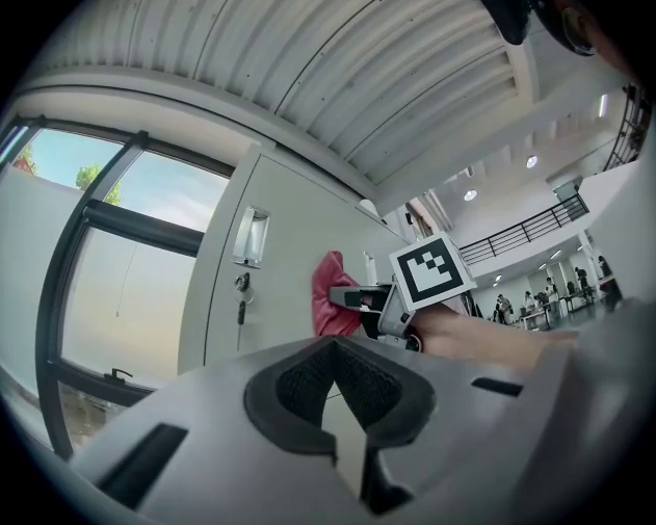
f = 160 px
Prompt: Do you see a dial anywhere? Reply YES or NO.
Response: NO.

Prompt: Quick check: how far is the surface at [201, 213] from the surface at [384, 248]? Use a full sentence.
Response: Taking depth into account, the surface at [201, 213] and the surface at [384, 248] are 105.6 cm apart.

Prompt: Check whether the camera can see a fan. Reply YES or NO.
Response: NO.

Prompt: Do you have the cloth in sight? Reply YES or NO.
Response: YES.

